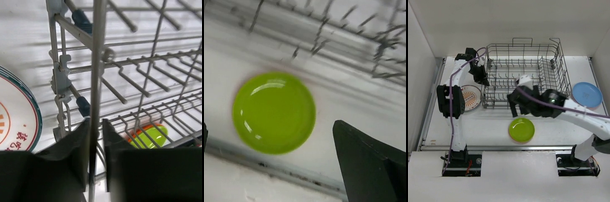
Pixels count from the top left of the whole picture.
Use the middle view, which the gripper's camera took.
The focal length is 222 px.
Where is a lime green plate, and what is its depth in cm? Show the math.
Pixel: (274, 113)
Edges: (232, 113), (315, 113)
Size in the image = 315 - 232 = 83 px
Real size ≈ 15.7 cm
Distance = focal length × real size / size in the image = 222 × 15.7 / 83 = 42.0 cm
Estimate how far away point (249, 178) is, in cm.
42.7
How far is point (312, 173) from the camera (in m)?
0.43
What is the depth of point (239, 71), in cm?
41.7
